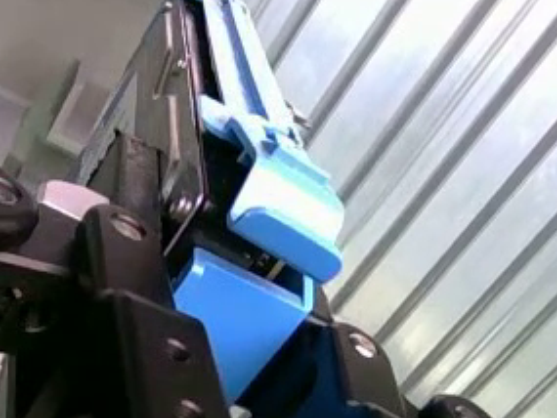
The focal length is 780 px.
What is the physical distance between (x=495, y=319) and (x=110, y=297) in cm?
45.4

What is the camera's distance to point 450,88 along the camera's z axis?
1.450 ft

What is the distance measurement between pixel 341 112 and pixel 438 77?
0.175 ft

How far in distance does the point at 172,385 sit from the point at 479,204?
0.415 metres

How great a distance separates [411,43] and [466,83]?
0.038 metres

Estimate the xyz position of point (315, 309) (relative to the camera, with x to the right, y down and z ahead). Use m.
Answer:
(0.006, 0.017, 0.135)

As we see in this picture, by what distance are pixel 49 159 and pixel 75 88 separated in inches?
1.88

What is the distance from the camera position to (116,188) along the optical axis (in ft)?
0.451

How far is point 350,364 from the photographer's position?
0.119 m

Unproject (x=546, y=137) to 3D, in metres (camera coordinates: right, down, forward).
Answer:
(0.145, -0.038, 0.462)

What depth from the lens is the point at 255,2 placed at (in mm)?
407

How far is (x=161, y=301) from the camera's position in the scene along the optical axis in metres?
0.100

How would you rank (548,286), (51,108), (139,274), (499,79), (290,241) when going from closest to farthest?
(139,274), (290,241), (51,108), (499,79), (548,286)

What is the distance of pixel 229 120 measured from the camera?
0.505 ft

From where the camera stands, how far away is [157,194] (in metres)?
0.139

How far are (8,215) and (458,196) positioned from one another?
0.397 metres

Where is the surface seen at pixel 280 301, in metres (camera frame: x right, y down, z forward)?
(0.000, 0.015, 0.127)

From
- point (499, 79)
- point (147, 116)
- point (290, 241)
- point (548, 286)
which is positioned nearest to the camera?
point (290, 241)

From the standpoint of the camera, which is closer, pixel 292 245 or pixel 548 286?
pixel 292 245

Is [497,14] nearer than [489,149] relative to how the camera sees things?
Yes

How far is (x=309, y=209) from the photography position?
13.7 cm

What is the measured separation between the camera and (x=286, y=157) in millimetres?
141
